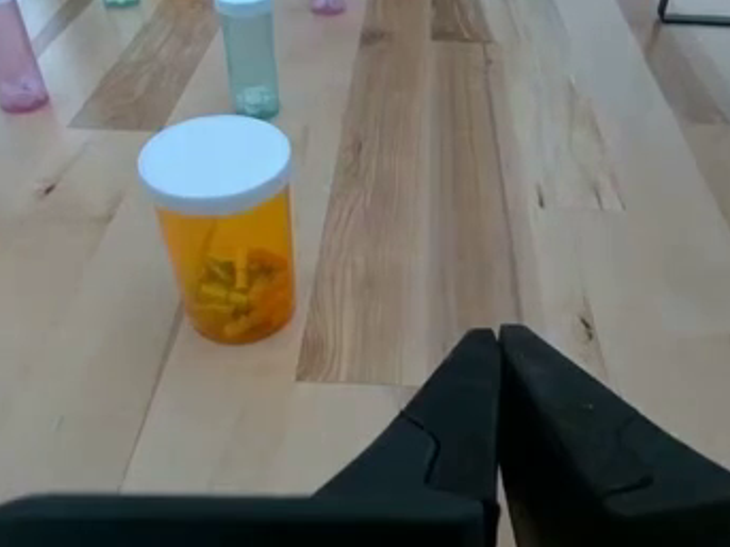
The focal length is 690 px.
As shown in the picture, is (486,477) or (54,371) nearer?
(486,477)

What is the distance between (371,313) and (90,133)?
182 millimetres

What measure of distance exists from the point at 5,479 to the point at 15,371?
4.1 cm

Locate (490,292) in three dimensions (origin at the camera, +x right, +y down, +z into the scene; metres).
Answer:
(0.049, 0.007, 0.261)

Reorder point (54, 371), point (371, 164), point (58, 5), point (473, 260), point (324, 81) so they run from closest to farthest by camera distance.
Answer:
point (54, 371) → point (473, 260) → point (371, 164) → point (324, 81) → point (58, 5)

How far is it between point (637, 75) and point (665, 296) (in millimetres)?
187

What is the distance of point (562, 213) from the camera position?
0.295m

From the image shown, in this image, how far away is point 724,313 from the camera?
250mm

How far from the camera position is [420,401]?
0.259 ft

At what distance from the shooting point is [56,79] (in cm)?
38.3

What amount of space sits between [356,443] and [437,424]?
0.148 m

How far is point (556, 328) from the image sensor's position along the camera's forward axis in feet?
0.811

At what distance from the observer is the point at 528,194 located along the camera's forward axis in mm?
305

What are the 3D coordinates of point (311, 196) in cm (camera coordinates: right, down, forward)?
(-2.2, -3.4, 30.5)

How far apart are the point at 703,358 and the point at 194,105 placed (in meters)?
0.271

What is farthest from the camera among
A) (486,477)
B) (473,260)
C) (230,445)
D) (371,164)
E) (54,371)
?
(371,164)

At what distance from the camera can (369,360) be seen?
239 millimetres

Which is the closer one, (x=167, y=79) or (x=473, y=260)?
(x=473, y=260)

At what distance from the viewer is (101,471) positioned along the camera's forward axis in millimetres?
211

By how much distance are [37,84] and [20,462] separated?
21.6 cm

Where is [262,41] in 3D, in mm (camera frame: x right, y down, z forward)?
(-47, -109, 324)

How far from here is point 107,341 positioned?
248 millimetres

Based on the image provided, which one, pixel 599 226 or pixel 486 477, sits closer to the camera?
pixel 486 477
